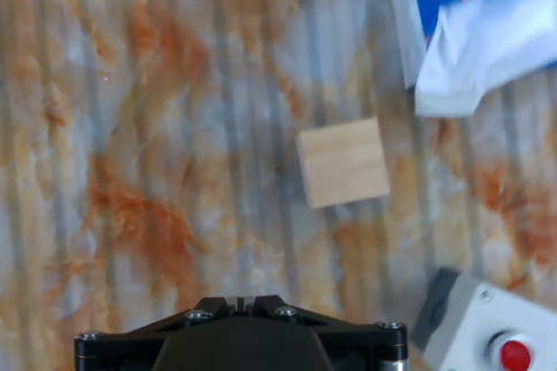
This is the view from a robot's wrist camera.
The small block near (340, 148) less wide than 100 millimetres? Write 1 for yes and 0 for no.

1

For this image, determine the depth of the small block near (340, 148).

Looks like 39 centimetres.

